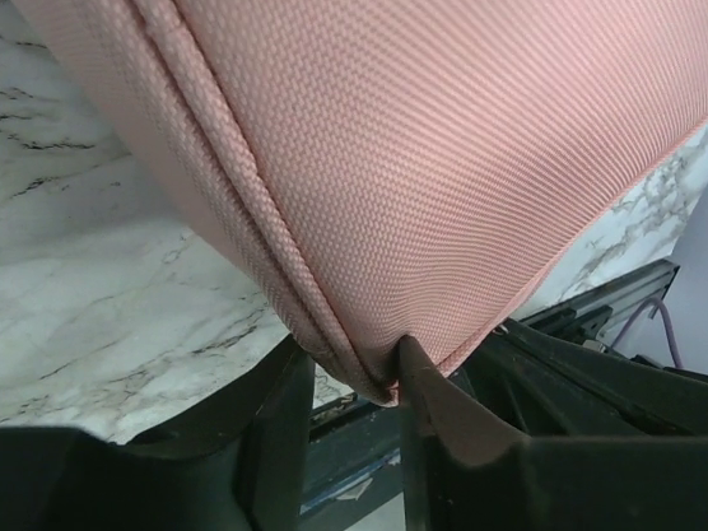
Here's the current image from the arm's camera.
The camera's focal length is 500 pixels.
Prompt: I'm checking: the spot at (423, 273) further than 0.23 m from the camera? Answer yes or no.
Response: no

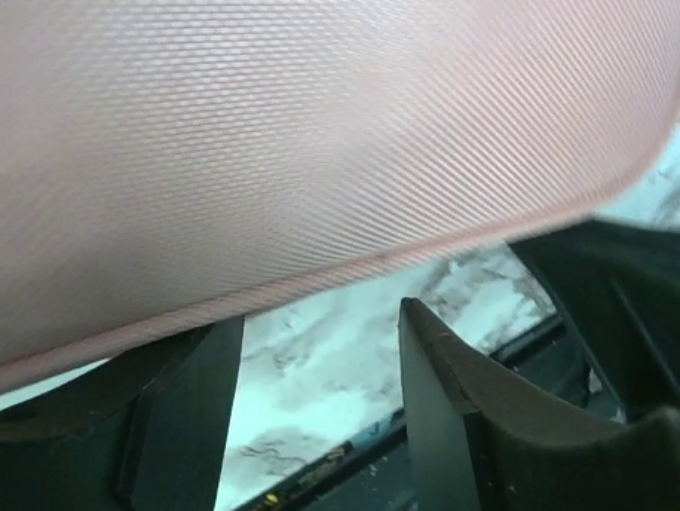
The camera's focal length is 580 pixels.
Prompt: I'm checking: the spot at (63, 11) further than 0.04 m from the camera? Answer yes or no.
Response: yes

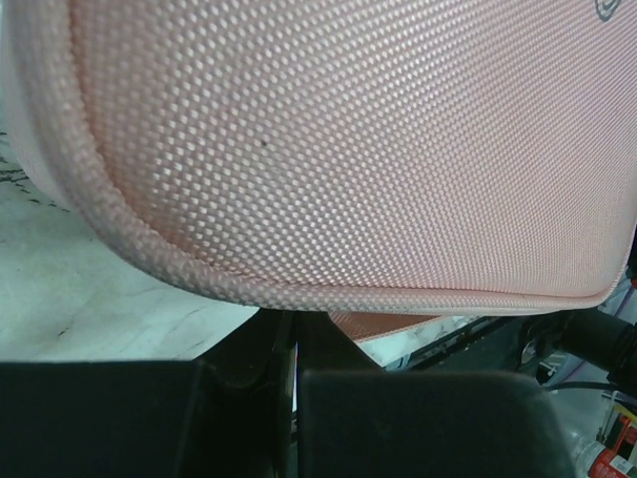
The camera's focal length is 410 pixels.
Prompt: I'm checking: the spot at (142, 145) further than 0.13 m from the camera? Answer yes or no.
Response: no

